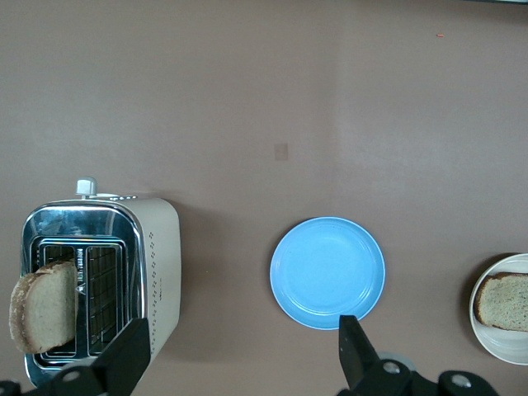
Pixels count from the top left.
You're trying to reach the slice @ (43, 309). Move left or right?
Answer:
I'd say left.
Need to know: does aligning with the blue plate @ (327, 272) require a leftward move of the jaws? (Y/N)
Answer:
N
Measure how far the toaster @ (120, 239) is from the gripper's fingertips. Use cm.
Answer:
28.2 cm, roughly.
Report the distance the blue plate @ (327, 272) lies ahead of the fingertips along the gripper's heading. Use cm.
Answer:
39.7 cm forward.
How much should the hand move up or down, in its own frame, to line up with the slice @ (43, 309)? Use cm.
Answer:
It's 8.2 cm down in the gripper's frame.
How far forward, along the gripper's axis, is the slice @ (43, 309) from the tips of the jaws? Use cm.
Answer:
19.9 cm in the pointing direction.
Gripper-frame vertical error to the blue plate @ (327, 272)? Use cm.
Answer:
The gripper should go 10.0 cm down.
